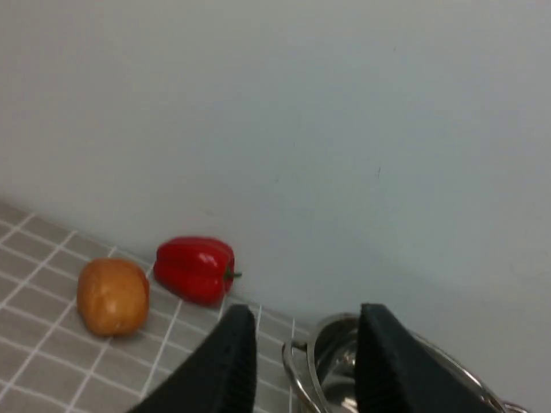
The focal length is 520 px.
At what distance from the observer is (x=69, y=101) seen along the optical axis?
529 mm

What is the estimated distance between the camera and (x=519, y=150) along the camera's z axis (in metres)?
0.536

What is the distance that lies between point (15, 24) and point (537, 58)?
49.2 centimetres

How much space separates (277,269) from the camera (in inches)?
24.11

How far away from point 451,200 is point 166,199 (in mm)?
316

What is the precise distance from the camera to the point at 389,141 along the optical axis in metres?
0.537

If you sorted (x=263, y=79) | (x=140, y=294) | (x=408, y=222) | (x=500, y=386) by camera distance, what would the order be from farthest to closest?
(x=500, y=386), (x=408, y=222), (x=263, y=79), (x=140, y=294)

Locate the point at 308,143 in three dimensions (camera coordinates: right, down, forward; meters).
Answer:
(0.035, -0.066, 0.541)

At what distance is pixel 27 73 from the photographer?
51.9cm

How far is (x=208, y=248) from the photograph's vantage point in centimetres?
54.5

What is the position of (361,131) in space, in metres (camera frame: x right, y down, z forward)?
(0.089, -0.077, 0.532)

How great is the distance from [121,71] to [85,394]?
0.297 meters

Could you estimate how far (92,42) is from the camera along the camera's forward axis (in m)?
0.503

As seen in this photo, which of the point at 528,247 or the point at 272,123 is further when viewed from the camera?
the point at 528,247

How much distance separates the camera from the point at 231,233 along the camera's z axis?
0.592 metres

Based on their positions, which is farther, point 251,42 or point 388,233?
point 388,233

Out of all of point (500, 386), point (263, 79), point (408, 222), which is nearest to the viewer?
point (263, 79)

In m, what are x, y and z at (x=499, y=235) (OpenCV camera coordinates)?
(0.259, 0.034, 0.589)

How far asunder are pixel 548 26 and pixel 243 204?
0.347m

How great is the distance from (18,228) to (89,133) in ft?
0.392

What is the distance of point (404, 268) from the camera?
24.03 inches

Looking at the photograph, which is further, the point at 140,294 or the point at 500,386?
the point at 500,386

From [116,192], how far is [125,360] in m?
0.196
